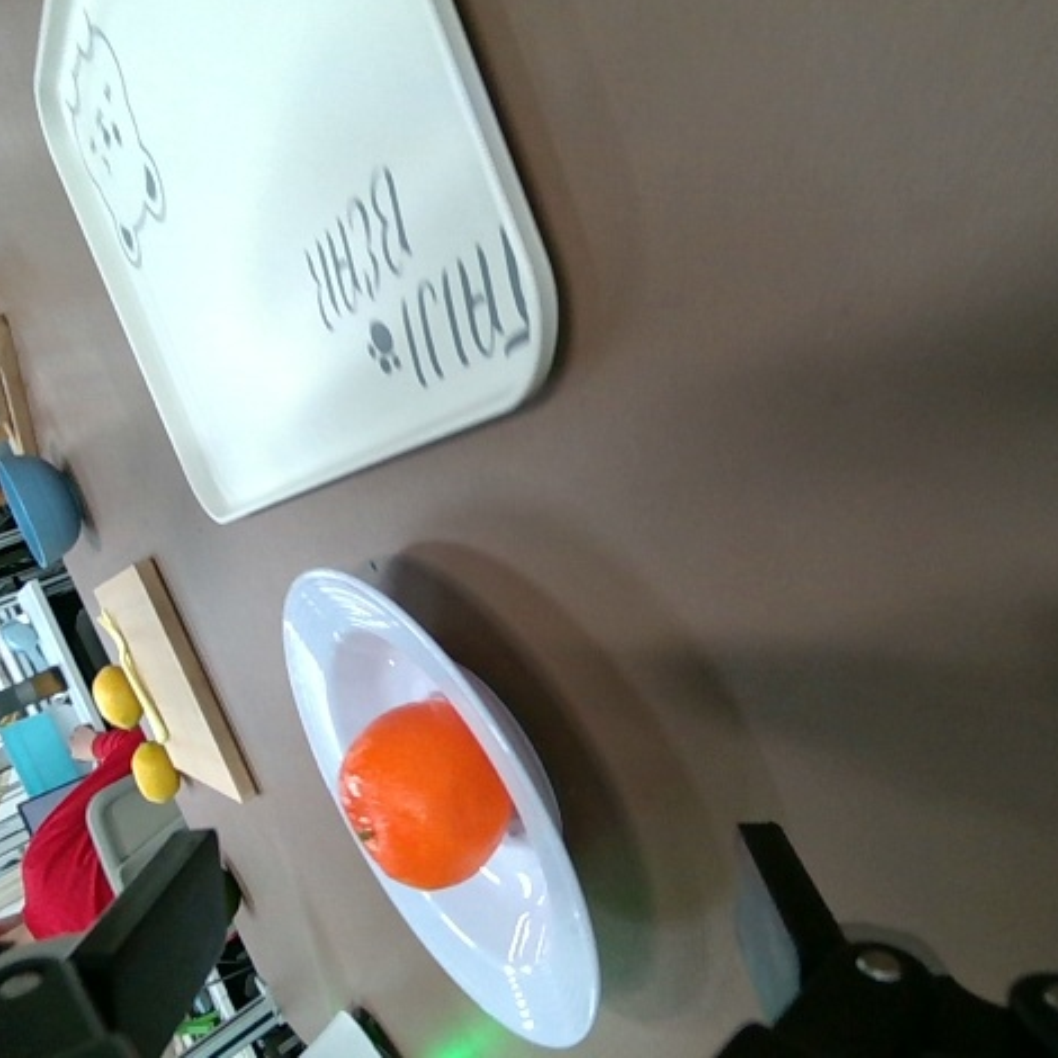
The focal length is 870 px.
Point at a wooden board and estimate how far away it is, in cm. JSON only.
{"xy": [205, 752], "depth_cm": 85.8}
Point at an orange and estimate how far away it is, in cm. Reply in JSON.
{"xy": [426, 800], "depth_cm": 32.2}
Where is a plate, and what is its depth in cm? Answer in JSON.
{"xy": [512, 933], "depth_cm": 38.1}
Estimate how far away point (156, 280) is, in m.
0.479
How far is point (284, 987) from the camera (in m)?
1.166
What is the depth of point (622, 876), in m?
0.328
